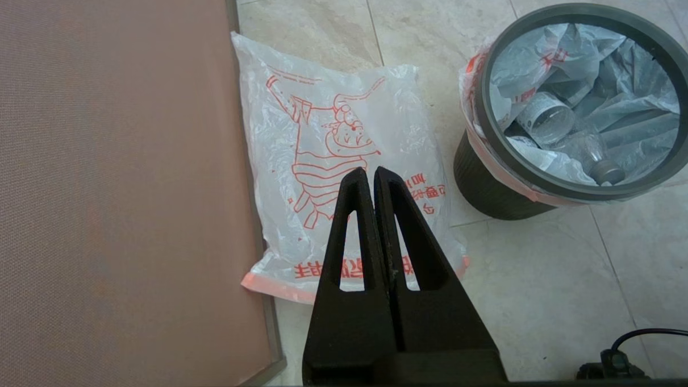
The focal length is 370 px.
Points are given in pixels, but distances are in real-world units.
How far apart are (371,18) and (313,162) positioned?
0.44 m

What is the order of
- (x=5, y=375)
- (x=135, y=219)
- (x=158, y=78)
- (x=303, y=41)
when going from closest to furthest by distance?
(x=5, y=375), (x=135, y=219), (x=158, y=78), (x=303, y=41)

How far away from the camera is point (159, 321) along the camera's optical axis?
35.5 centimetres

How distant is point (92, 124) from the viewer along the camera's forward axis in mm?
319

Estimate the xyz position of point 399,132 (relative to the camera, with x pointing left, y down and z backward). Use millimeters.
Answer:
(-104, -116, -722)

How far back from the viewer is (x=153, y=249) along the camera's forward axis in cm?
36.6

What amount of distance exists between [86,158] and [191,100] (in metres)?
0.22

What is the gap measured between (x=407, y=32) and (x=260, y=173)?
509mm

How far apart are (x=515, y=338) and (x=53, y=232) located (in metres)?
0.68

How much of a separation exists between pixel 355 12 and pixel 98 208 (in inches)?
29.14

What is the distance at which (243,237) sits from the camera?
22.22 inches

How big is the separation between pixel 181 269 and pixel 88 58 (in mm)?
220

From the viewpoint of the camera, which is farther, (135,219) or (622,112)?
(622,112)

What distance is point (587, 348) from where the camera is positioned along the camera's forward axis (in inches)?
25.33

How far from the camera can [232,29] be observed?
79.5 centimetres

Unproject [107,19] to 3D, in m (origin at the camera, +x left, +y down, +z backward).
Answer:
(0.232, -0.170, -0.364)

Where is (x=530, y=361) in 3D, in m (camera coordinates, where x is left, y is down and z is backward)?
(-0.318, 0.289, -0.646)

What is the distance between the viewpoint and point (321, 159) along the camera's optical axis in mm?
630

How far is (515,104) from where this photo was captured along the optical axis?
1.670 ft

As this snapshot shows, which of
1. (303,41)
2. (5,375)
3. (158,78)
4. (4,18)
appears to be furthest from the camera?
(303,41)

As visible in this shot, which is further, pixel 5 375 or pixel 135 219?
pixel 135 219

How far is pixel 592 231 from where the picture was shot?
693 mm

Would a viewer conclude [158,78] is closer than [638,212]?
Yes
